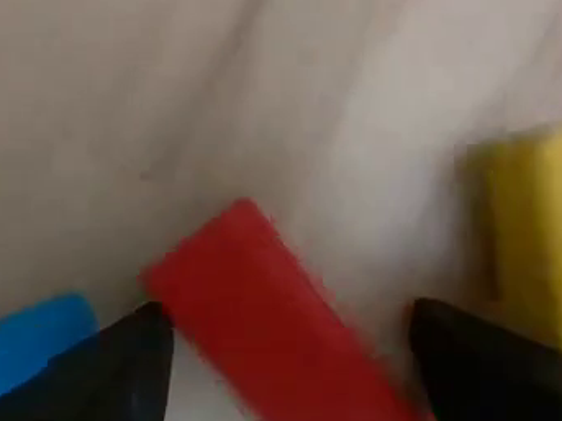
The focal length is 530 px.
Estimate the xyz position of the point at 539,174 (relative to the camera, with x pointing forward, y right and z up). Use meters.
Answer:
(0.093, 0.044, 0.006)

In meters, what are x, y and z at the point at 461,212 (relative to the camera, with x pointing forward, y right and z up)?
(0.110, 0.036, 0.000)

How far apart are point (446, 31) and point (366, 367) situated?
68 millimetres

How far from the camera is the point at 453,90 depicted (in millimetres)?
110

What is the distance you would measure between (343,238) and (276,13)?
0.047 m

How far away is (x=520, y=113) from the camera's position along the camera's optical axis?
11.0cm

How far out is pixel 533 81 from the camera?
0.362 ft

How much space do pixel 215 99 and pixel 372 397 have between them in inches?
2.57

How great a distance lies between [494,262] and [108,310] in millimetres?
80

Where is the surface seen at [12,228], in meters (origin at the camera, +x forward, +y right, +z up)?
(0.106, -0.056, -0.004)

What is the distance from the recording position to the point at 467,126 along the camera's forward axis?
0.110 metres

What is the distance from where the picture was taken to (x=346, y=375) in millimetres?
98

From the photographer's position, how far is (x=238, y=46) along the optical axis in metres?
0.107

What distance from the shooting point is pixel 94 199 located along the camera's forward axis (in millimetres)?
107

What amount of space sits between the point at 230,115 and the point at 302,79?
16 millimetres

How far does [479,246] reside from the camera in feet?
0.363

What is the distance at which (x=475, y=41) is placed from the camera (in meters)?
0.110

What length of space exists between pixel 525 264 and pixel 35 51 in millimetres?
104
